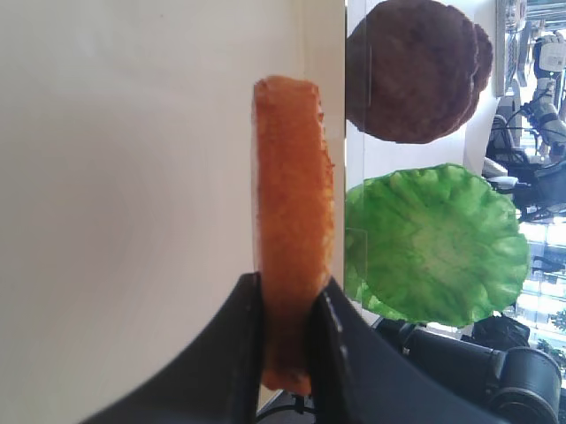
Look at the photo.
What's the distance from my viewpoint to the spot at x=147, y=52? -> About 0.173 metres from the camera.
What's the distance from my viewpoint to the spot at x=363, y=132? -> About 0.292 metres from the camera.
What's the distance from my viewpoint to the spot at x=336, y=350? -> About 0.080 metres from the camera.
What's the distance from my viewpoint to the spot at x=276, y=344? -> About 0.100 metres from the camera.
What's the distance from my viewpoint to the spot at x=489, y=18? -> About 1.022 metres from the camera.
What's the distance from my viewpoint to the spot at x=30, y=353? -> About 0.149 metres from the camera.
